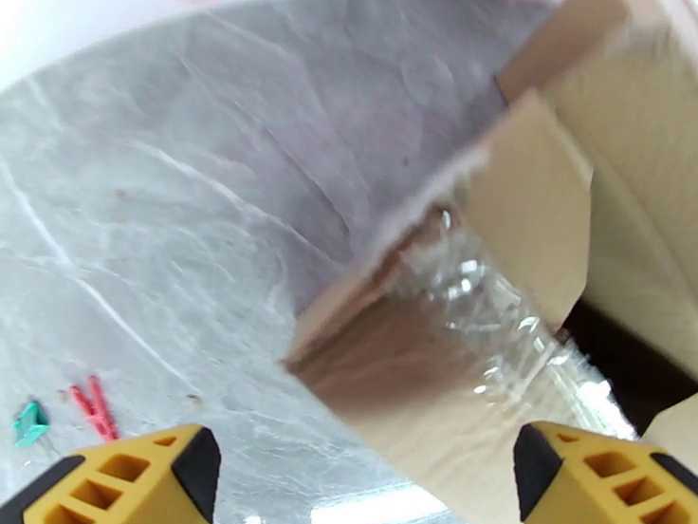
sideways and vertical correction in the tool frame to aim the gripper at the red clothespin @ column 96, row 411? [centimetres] It's 21.7 cm to the left and 13.4 cm down.
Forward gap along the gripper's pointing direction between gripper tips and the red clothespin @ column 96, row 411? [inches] About 3.7 in, forward only.
